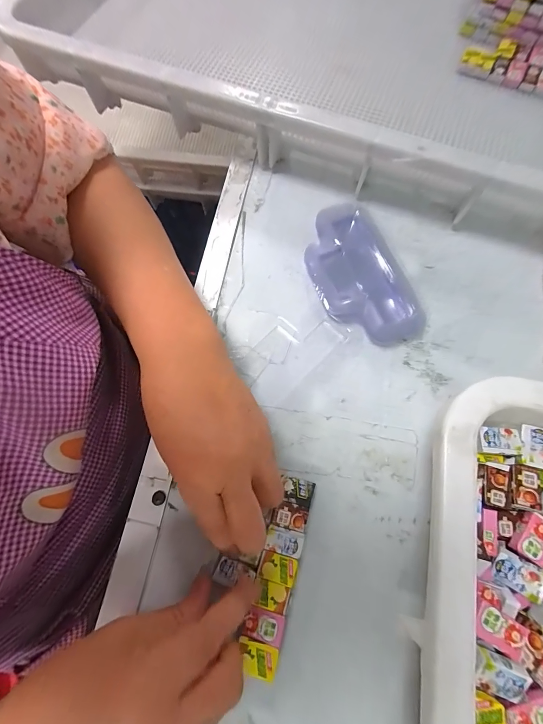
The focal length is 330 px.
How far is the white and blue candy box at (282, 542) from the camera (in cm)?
22.6
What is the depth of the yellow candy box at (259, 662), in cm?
20.1
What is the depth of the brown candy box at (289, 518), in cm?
23.1
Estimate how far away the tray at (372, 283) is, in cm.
29.6
